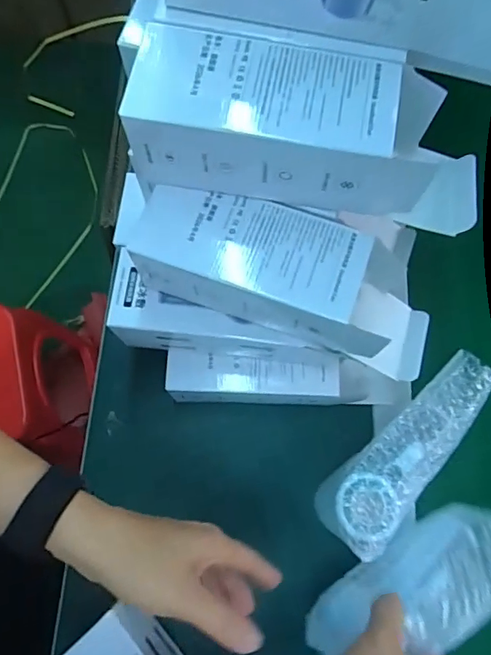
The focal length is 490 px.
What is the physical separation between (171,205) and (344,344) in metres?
0.168

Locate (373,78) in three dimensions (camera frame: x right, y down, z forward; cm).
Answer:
(7.6, -14.7, 28.8)

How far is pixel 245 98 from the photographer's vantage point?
0.942 ft

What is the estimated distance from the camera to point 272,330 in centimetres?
39.3

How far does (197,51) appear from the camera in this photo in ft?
0.964

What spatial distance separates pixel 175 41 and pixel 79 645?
444mm

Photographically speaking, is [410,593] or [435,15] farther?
[410,593]

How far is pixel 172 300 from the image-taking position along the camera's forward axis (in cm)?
40.2

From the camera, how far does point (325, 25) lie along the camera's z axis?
0.955 feet

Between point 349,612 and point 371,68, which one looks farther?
point 349,612

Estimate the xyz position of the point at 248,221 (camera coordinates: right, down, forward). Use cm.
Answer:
(0.2, -7.4, 34.1)

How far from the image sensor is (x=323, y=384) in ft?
1.478

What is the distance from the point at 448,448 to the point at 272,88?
33.4cm

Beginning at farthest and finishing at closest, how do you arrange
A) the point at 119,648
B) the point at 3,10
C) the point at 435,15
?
1. the point at 3,10
2. the point at 119,648
3. the point at 435,15

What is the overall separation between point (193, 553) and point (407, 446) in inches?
8.38

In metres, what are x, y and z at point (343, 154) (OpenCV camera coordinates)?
(0.056, -0.099, 0.280)

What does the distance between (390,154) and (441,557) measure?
1.128 feet

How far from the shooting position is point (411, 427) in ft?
1.425

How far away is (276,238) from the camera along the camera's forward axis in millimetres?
339

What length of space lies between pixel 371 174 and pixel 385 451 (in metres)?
0.249

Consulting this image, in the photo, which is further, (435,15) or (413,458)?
(413,458)

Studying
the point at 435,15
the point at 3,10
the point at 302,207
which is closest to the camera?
the point at 435,15

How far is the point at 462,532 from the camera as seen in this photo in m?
0.435
